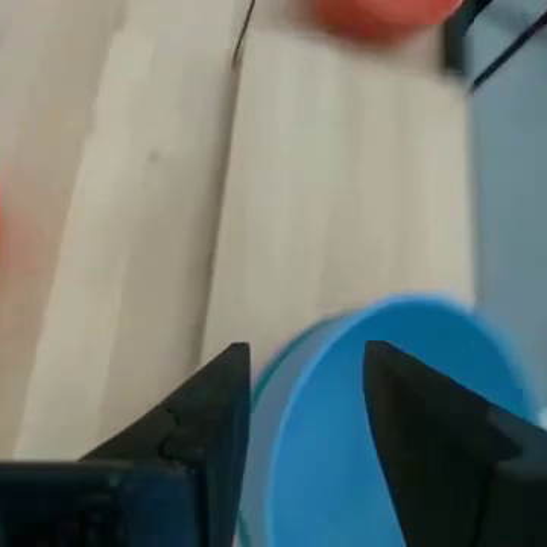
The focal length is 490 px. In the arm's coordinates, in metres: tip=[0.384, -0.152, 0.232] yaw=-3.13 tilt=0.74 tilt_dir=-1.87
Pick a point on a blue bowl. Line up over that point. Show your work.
Blue bowl: at (338, 494)
Where the gripper would land: (177, 419)
Error right in the picture ≈ 0.079 m
Error up in the picture ≈ -0.042 m
Picture right, in the arm's axes = (cos(yaw), sin(yaw)) = (cos(-3.13), sin(-3.13)) = (-1.000, -0.012)
Picture up, in the arm's axes = (-sin(yaw), cos(yaw)) = (0.012, -1.000)
Move = error right × picture right + error up × picture up = 0.079 × (-1.000, -0.012) + (-0.042) × (0.012, -1.000) = (-0.080, 0.041) m
New position = tip + move = (0.384, -0.152) + (-0.080, 0.041) = (0.304, -0.111) m
Distance to move = √((-0.080)² + 0.041²) = 0.090 m
Lined up to begin with (within 0.02 m)? 0.090 ≥ 0.02, so no
